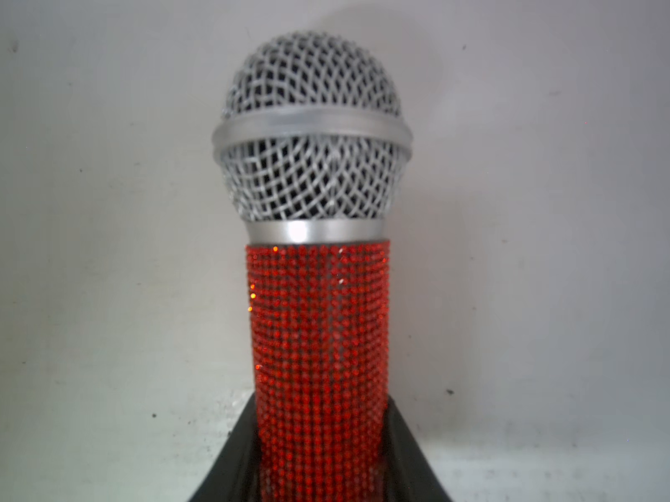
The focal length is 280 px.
> The surface at x=7, y=242 or the surface at x=606, y=418, farther from camera?
The surface at x=7, y=242.
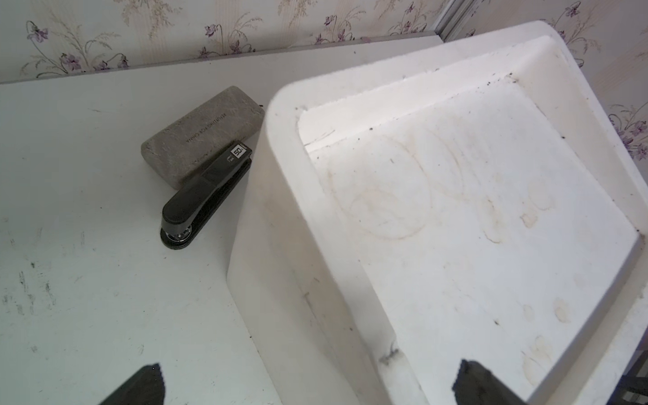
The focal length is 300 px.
> The black stapler at x=203, y=196 or the surface at x=544, y=356, farther from camera?
The black stapler at x=203, y=196.
